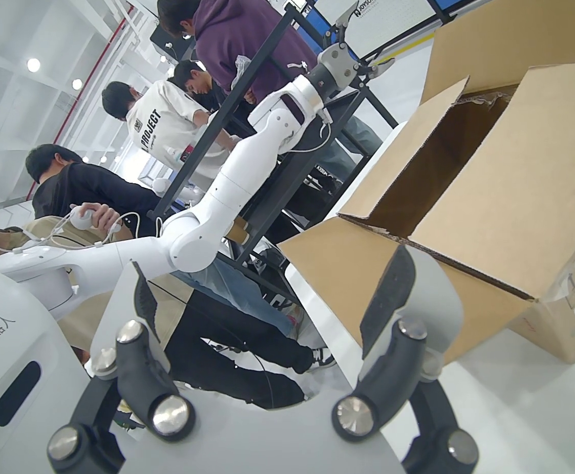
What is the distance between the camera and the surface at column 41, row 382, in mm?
226 millimetres

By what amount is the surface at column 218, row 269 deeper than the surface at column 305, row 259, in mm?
710 millimetres

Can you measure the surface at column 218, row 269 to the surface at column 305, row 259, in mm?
791 millimetres

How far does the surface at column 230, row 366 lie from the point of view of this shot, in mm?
890 millimetres

